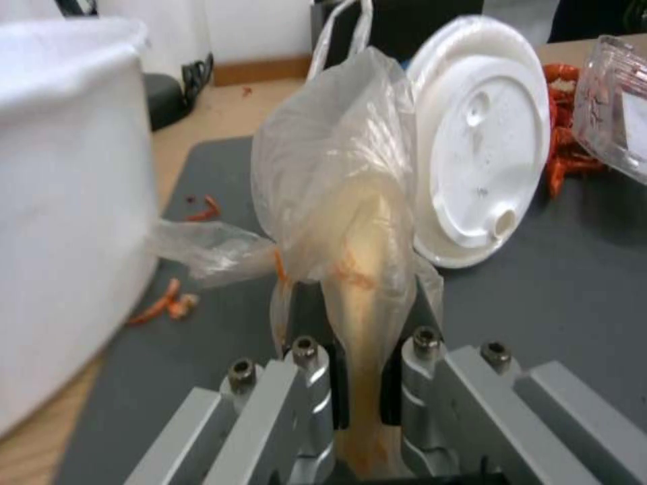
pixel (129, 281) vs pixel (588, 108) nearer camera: Pixel (129, 281).
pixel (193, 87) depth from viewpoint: 43.5 cm.
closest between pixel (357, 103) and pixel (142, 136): Pixel (357, 103).
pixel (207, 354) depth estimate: 15.1 cm.
